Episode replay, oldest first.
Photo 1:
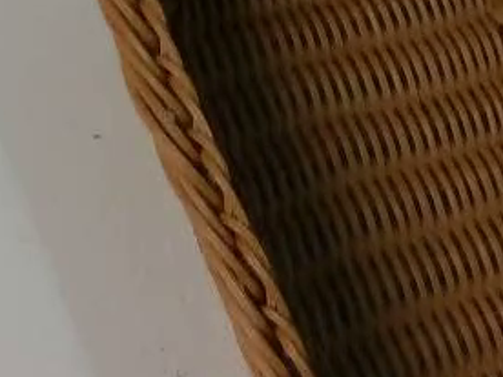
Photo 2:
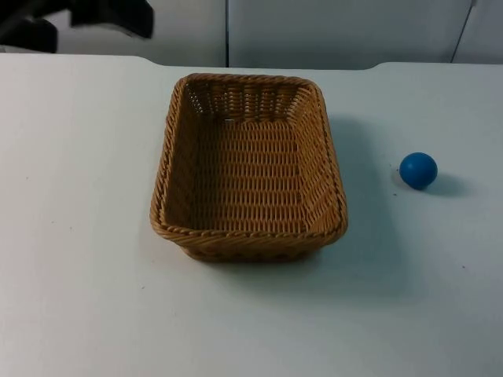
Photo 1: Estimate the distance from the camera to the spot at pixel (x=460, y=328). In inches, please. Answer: 14.5 inches.
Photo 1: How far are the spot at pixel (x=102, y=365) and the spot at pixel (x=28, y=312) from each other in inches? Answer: 1.1 inches.
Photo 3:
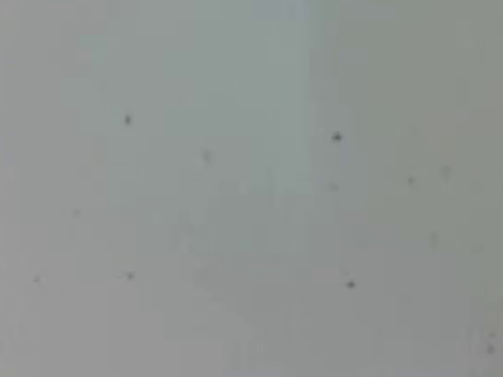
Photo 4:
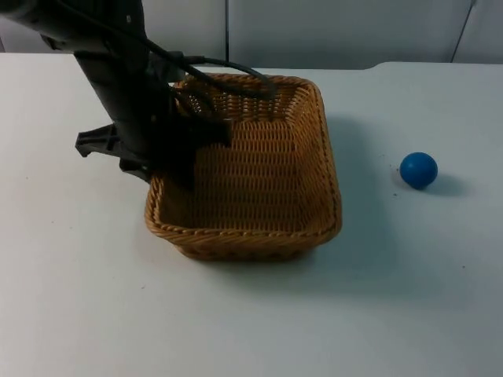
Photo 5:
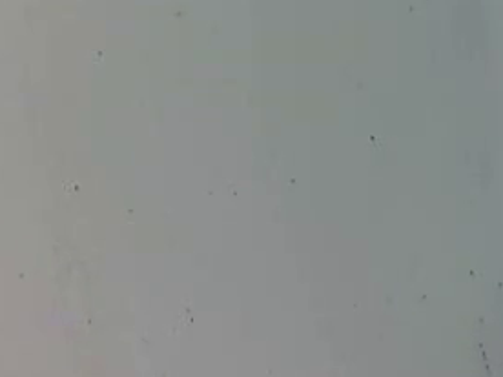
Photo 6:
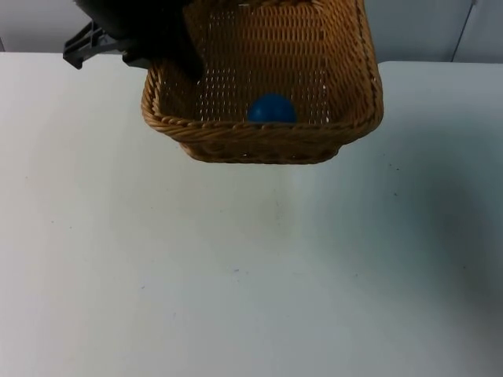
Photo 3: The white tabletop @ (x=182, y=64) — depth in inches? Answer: 4.6 inches.
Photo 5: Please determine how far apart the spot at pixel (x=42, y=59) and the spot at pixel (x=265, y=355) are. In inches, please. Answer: 3.5 inches.
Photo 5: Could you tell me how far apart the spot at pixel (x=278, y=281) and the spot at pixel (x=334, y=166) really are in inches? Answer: 1.3 inches.
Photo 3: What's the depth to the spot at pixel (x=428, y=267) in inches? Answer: 4.8 inches.
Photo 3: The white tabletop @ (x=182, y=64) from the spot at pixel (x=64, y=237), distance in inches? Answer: 0.9 inches.
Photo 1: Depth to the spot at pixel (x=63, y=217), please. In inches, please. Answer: 13.9 inches.
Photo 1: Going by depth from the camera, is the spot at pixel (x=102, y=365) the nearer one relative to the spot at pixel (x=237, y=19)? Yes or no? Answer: Yes.
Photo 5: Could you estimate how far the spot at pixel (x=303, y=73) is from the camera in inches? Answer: 10.9 inches.
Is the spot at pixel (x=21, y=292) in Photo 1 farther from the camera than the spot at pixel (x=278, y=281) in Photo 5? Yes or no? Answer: Yes.
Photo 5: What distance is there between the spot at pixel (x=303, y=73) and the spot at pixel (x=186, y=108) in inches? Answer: 1.3 inches.
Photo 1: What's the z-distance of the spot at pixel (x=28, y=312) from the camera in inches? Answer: 13.3 inches.
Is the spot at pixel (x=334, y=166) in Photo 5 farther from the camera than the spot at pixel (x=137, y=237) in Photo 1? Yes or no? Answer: No.
